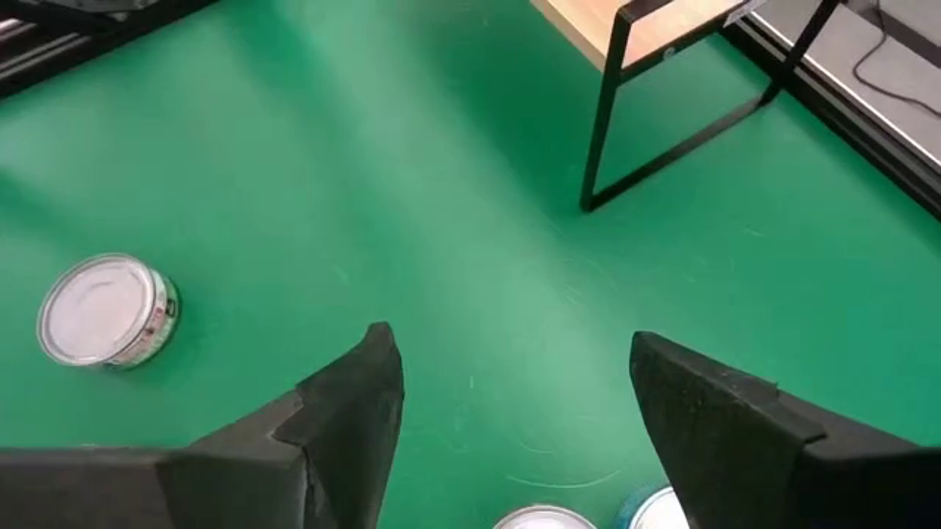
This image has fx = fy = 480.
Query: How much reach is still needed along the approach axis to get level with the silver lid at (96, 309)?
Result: approx. 8.6 in
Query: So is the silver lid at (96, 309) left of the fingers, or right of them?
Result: left
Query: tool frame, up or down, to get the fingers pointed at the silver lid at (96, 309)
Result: down
